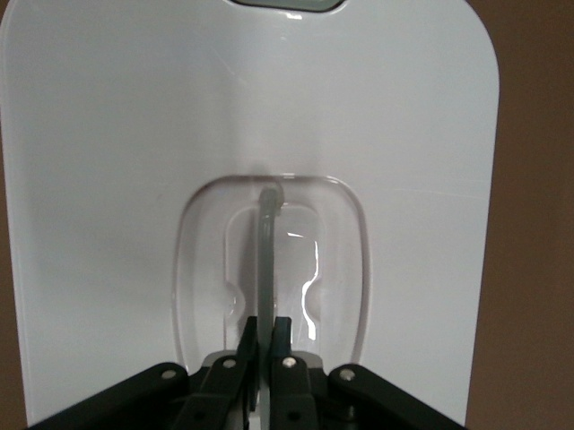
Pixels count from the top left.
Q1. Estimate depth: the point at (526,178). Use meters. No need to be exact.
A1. 0.36 m

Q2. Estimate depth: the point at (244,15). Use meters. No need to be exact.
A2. 0.15 m

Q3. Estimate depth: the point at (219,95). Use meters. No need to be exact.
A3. 0.15 m

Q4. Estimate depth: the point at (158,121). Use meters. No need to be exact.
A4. 0.15 m

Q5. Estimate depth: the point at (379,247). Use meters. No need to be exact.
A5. 0.18 m

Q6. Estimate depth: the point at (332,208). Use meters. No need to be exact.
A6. 0.17 m

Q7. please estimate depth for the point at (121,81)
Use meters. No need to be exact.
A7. 0.15 m

